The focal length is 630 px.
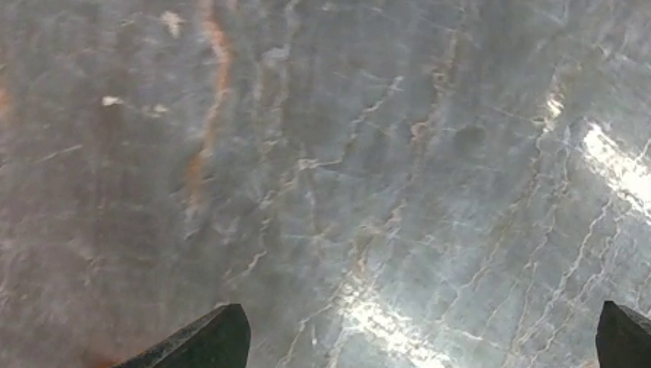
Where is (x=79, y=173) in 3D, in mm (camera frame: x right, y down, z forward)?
(-115, -4, 323)

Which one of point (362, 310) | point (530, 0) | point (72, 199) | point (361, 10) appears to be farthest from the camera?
point (72, 199)

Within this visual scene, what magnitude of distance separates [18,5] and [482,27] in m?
0.208

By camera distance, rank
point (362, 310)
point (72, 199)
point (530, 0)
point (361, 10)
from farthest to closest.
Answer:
point (72, 199) → point (362, 310) → point (361, 10) → point (530, 0)

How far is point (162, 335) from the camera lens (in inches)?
12.88

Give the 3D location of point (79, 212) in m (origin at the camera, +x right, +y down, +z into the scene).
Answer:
(-0.117, 0.015, 0.327)

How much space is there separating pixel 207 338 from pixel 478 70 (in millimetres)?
180

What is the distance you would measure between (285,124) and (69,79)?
103 millimetres

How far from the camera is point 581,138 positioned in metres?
0.256

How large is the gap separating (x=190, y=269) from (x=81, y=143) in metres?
0.077

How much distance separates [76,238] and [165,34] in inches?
4.36

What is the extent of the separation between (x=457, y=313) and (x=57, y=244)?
7.88 inches

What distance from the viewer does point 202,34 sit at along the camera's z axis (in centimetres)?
29.4

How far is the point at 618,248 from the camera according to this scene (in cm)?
25.8

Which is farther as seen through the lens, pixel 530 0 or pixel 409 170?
pixel 409 170

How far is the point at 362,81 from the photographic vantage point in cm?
27.8

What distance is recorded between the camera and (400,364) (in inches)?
11.62

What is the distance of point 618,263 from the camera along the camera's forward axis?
0.259 metres

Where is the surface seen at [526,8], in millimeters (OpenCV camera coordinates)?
(82, -72, 254)

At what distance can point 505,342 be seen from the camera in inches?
10.99

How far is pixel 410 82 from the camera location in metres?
0.272

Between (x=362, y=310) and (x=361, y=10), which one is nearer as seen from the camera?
(x=361, y=10)
